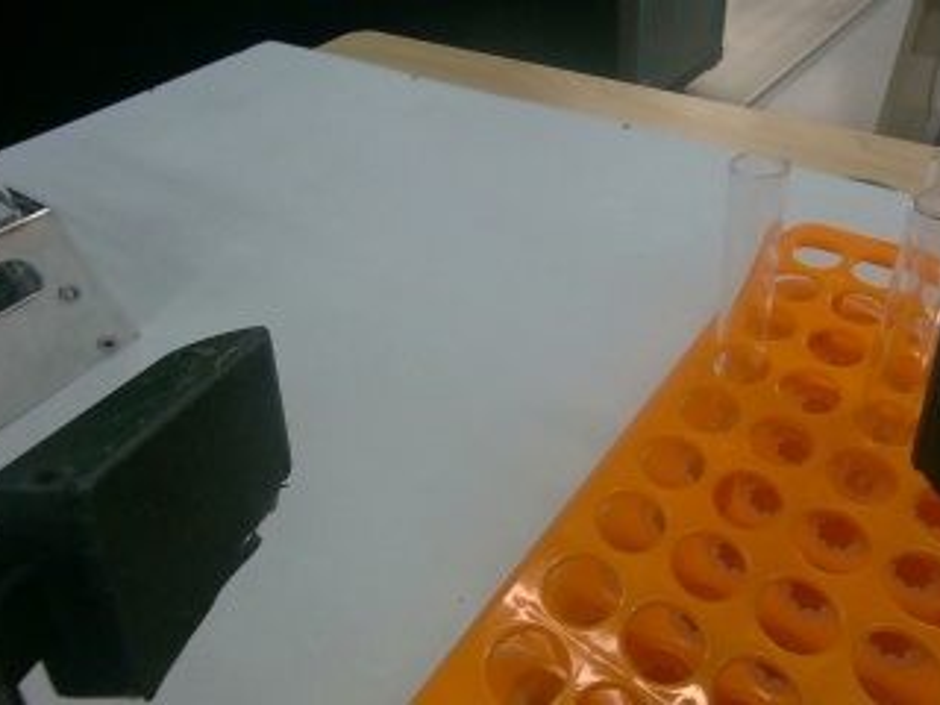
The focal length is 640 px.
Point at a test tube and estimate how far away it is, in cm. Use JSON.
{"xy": [756, 168], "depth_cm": 16.2}
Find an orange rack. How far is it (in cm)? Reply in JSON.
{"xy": [756, 568], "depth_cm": 15.6}
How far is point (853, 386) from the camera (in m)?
0.194
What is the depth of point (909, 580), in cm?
15.8
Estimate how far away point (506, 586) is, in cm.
15.9
